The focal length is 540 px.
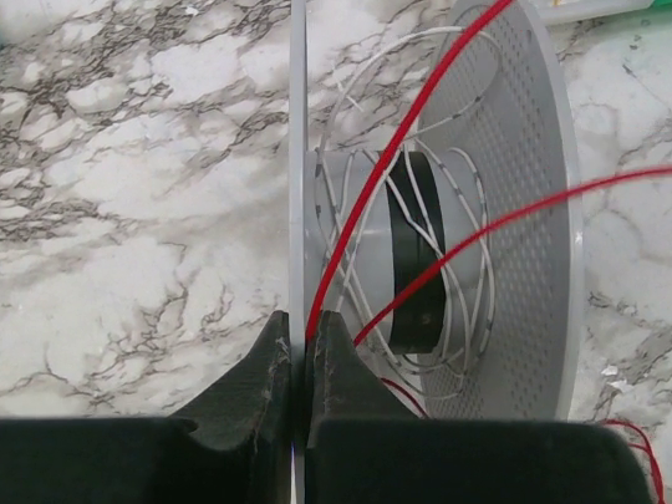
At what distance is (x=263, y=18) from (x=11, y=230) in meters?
0.211

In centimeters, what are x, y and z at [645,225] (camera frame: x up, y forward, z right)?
(1.6, 32.7, 18.9)

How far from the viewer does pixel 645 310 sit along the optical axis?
0.319m

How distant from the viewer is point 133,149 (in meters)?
0.343

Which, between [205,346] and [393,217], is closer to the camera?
[393,217]

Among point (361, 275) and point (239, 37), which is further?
point (239, 37)

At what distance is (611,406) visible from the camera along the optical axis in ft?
1.019

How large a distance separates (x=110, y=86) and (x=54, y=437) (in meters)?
0.363

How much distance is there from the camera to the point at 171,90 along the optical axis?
13.72 inches

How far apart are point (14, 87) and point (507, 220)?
1.119 feet

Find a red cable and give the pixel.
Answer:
[398, 137]

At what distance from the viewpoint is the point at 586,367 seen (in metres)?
0.314

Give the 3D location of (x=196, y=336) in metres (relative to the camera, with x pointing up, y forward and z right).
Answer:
(-0.051, 0.323, -0.084)

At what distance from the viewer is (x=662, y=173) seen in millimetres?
331

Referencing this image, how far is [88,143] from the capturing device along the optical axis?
344 mm

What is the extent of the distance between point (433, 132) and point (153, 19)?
23.6cm

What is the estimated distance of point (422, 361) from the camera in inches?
7.66

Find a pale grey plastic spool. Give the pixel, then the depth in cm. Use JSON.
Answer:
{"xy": [525, 199], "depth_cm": 14.8}

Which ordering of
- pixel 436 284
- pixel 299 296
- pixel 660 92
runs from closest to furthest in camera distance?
pixel 299 296 → pixel 436 284 → pixel 660 92
